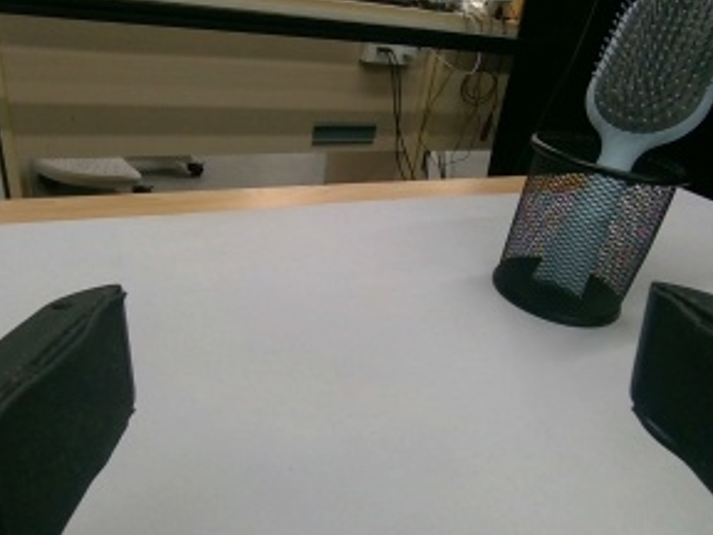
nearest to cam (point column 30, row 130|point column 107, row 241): Point column 107, row 241.
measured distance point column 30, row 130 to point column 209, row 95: 17.0 inches.
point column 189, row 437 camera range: 8.0 inches.
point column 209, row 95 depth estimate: 53.7 inches.
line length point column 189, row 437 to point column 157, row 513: 1.4 inches.
